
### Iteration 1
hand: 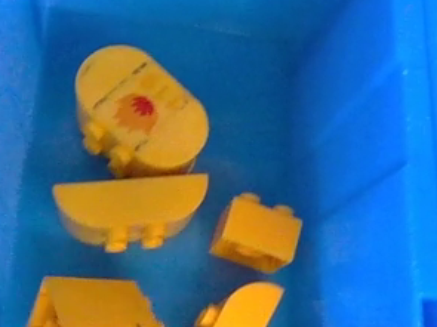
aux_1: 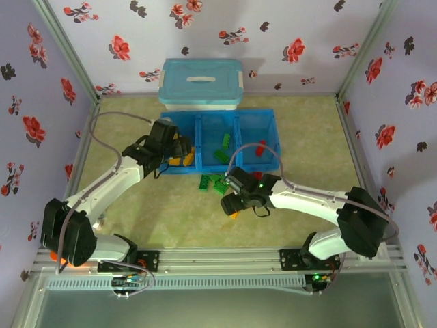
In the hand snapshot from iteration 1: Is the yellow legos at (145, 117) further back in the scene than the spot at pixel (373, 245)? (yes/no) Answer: yes
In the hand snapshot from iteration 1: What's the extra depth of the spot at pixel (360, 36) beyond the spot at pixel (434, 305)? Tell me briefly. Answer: 6.1 centimeters behind.

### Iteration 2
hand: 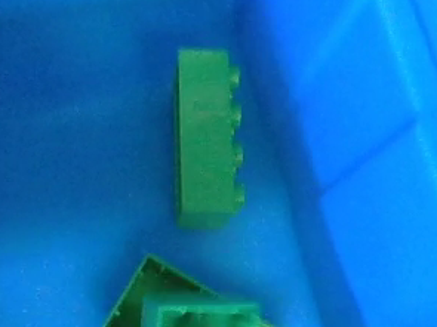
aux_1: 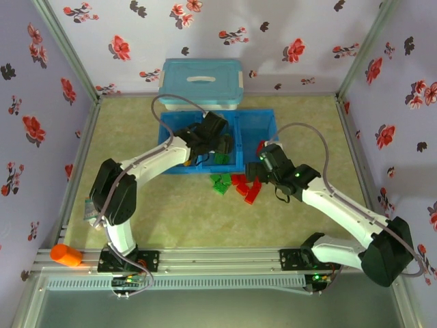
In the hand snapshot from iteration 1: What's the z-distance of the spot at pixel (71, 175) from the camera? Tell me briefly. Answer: Approximately 26.8 centimeters.
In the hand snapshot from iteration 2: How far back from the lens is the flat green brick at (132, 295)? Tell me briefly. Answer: 20.7 centimeters or so.
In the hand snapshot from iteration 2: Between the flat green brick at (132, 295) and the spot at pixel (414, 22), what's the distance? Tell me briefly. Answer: 12.9 centimeters
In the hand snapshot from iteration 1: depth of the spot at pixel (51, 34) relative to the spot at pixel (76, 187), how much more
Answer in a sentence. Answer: My estimate is 5.5 centimeters.
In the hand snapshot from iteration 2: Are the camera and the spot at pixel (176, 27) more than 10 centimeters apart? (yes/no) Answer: yes
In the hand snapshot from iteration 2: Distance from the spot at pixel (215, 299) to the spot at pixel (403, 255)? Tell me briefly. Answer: roughly 6.9 centimeters
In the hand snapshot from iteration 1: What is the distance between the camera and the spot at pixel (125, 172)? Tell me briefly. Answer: Around 26.0 centimeters.
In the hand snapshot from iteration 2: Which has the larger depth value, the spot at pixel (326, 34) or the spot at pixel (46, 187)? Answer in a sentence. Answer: The spot at pixel (46, 187) lies farther out.
